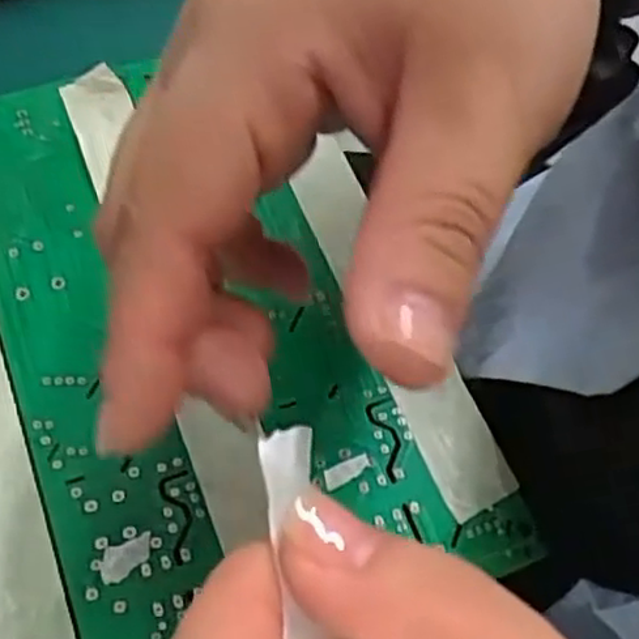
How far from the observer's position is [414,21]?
0.141 metres

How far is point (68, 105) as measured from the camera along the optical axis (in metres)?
0.279

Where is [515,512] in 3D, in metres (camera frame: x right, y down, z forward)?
(0.051, 0.050, 0.221)

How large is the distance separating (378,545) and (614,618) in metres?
0.087

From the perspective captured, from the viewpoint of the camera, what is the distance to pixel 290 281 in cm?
20.3

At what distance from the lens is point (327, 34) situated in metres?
0.139

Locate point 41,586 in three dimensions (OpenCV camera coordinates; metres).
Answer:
(-0.067, 0.064, 0.207)

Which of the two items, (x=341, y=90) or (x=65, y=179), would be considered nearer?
(x=341, y=90)

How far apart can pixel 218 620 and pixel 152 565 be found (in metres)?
0.096

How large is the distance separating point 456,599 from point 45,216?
7.35 inches

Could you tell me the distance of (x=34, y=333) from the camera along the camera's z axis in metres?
0.240

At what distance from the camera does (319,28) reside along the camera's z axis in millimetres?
138

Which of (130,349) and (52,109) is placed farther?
(52,109)

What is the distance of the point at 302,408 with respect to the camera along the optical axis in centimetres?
23.3

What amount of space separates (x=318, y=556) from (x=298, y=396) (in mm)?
111

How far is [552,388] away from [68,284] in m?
0.137

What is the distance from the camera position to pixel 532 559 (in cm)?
21.5

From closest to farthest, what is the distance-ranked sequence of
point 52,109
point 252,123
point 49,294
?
point 252,123 < point 49,294 < point 52,109

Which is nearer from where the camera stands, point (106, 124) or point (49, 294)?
point (49, 294)

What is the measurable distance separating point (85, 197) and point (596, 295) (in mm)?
152

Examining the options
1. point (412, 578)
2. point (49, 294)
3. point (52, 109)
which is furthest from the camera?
point (52, 109)

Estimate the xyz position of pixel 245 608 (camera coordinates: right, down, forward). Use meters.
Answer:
(-0.010, 0.041, 0.121)

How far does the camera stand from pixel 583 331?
0.222 metres
